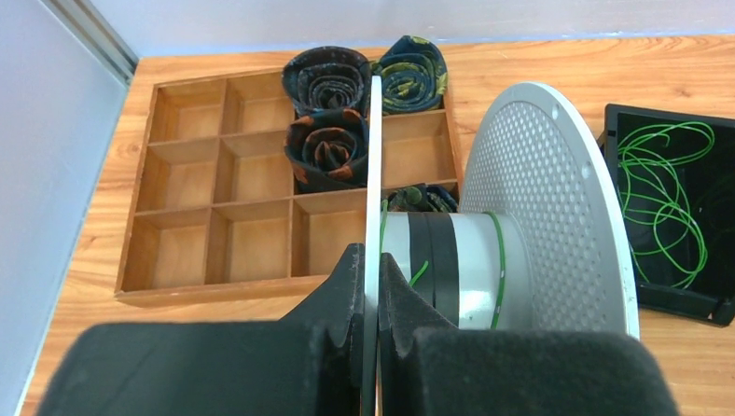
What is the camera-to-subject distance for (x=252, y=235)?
443mm

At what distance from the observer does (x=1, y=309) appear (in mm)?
422

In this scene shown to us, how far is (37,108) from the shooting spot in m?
0.466

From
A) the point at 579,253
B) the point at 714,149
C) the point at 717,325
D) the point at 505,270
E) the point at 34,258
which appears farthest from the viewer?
the point at 34,258

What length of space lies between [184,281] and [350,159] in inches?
8.65

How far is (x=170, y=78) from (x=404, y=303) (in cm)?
57.7

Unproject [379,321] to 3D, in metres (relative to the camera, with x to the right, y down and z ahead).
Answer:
(0.002, 0.023, 0.083)

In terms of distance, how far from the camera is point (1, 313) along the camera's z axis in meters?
0.422

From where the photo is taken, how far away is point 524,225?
0.154m

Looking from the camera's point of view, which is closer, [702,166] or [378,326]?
[378,326]

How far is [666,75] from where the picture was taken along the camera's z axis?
18.67 inches

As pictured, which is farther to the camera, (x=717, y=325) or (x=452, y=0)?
(x=452, y=0)

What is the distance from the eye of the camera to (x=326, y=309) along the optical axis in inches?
3.50

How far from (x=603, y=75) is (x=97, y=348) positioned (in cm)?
57.5

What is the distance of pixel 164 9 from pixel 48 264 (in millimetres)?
338

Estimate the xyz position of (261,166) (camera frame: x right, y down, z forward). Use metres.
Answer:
(-0.125, -0.049, 0.477)

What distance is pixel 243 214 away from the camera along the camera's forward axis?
1.423 feet

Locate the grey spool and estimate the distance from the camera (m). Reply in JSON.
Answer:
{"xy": [531, 196], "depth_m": 0.151}
